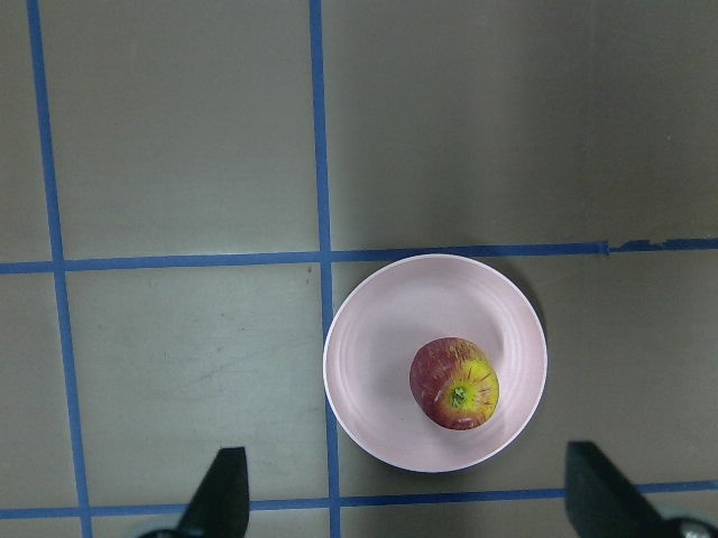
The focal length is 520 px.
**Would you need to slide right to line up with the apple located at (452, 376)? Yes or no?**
yes

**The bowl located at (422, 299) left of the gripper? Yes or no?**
no

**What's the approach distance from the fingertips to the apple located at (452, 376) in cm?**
24.6 cm

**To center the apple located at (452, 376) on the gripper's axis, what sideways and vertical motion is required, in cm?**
right: 5.9 cm and down: 5.2 cm

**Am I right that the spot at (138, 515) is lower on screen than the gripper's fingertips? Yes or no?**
yes

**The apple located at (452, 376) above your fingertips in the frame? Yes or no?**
yes

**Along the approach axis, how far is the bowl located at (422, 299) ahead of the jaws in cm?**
31.0 cm

